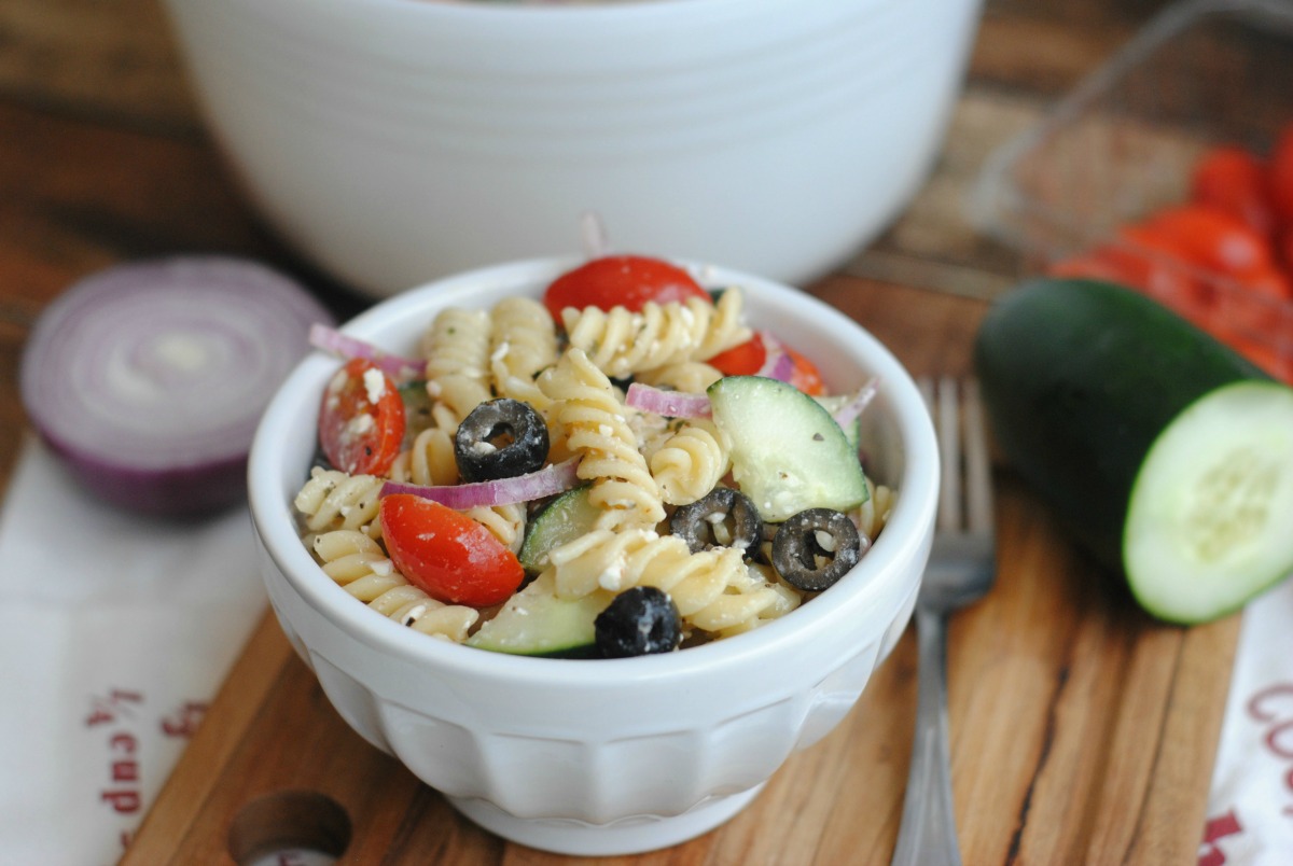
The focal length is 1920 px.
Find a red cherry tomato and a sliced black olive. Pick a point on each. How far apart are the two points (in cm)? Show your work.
Red cherry tomato: at (621, 284), depth ≈ 36.0 cm
Sliced black olive: at (500, 441), depth ≈ 33.2 cm
Gap in the image plane ≈ 3.6 cm
Depth gap = 36.0 - 33.2 = 2.8 cm
Straight-line distance = √(gap in the image plane² + depth gap²) = √(3.6² + 2.8²) = 4.6 cm
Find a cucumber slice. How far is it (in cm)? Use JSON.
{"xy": [784, 447], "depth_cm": 32.5}
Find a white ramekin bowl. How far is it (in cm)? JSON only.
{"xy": [601, 710], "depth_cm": 29.8}
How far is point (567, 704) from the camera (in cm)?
29.7
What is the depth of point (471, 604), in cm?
31.8
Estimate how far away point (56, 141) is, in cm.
54.3
